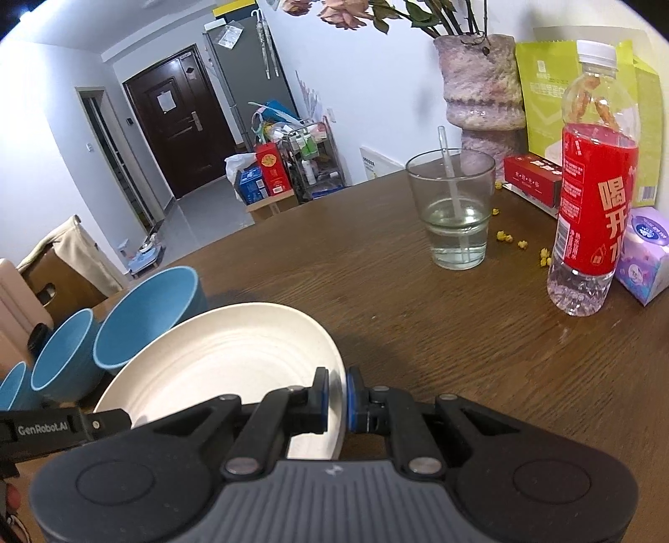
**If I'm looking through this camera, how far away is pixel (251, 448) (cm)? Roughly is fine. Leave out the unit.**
6

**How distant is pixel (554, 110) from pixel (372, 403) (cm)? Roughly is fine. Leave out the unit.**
41

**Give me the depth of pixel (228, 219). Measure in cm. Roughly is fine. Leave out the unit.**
283

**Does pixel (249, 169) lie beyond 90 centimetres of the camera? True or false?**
True

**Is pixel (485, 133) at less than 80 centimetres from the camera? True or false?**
True

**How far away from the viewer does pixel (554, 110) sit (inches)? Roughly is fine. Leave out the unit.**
10

